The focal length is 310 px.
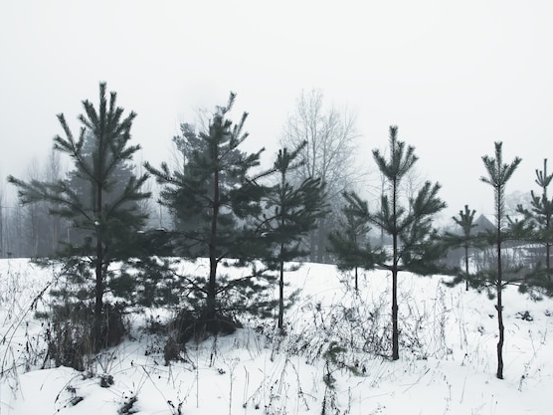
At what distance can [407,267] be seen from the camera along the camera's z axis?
531 centimetres

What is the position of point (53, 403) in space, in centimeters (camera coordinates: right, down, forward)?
(-228, 201, 327)

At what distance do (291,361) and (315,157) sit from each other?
19.0 m

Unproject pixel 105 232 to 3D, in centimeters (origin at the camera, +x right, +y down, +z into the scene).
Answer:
(-258, 38, 482)

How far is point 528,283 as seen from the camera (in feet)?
15.1

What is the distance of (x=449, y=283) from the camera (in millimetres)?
4840

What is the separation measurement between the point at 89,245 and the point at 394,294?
5242 millimetres

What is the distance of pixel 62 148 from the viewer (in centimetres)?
548

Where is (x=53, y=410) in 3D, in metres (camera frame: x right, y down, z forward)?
(-2.23, 2.03, 3.20)

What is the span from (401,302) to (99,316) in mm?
8252

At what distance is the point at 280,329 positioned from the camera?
6.43 meters

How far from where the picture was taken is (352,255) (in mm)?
5299

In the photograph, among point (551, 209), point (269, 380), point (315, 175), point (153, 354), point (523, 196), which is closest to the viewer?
point (269, 380)

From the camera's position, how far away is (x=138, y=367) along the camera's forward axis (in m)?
4.45

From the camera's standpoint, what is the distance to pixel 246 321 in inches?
278

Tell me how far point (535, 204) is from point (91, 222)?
533 inches

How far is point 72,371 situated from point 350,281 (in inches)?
374

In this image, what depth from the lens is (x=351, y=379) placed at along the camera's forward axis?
14.6 ft

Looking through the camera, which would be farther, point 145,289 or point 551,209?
point 551,209

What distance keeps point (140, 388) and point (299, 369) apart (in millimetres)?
2131

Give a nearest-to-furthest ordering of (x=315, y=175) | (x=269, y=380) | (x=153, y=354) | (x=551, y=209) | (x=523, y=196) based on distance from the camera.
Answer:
(x=269, y=380), (x=153, y=354), (x=551, y=209), (x=315, y=175), (x=523, y=196)

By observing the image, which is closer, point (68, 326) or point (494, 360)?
point (68, 326)

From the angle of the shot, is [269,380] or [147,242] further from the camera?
[147,242]
